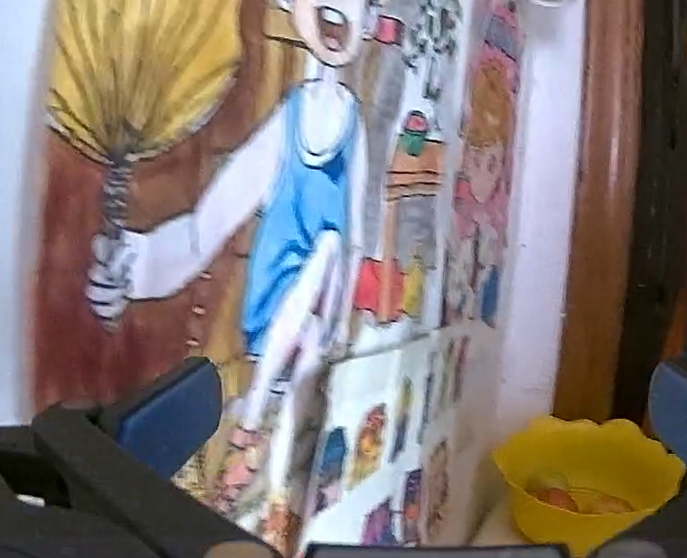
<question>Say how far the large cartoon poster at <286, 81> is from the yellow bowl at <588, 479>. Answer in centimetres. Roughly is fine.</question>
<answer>Just about 71 cm.</answer>
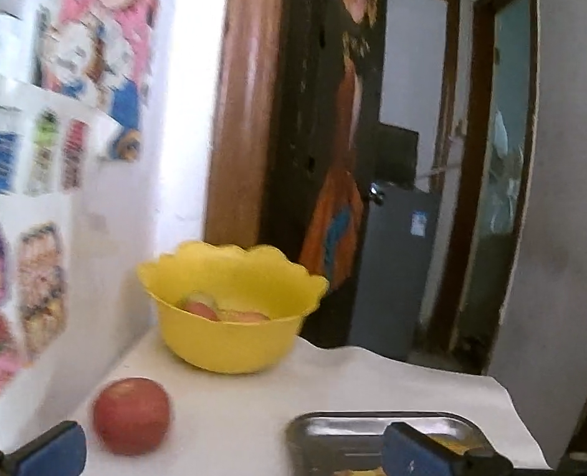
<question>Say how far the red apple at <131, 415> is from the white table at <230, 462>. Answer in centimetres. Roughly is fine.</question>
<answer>Just about 10 cm.</answer>
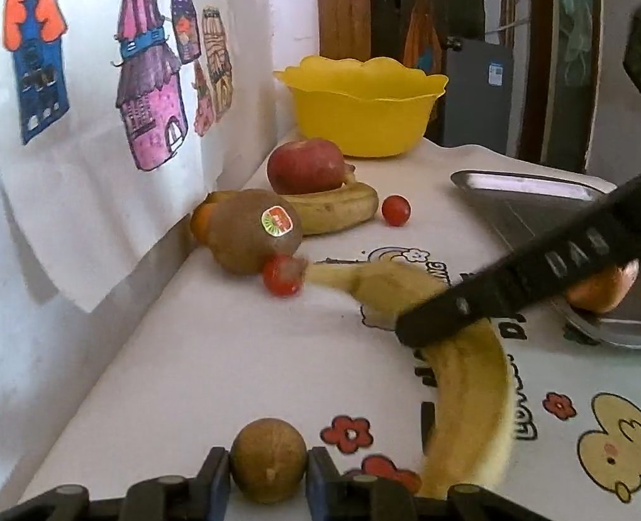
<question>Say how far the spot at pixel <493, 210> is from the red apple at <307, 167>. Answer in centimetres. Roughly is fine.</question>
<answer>Just about 18 cm.</answer>
